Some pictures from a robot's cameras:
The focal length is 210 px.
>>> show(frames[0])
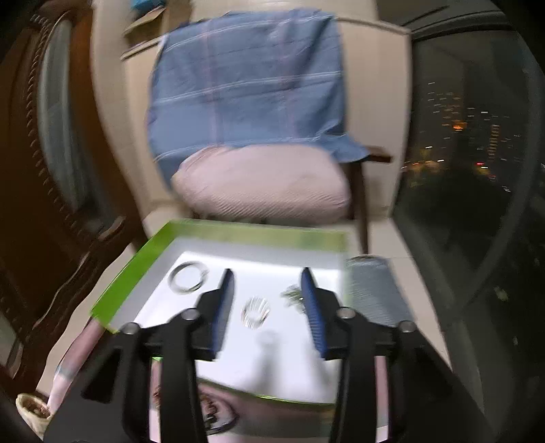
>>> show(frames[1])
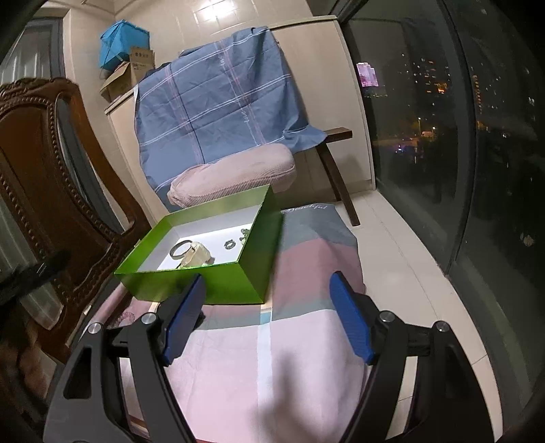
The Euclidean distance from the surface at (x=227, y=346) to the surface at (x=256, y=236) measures 5.6 in.
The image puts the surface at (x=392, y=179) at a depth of 38.2 in.
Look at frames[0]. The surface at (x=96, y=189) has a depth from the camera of 10.1 in.
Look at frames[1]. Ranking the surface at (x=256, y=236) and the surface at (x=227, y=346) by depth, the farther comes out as the surface at (x=256, y=236).
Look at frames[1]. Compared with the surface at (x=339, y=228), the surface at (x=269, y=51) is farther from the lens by 18.5 in.
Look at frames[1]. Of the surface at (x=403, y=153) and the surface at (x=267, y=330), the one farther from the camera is the surface at (x=403, y=153).
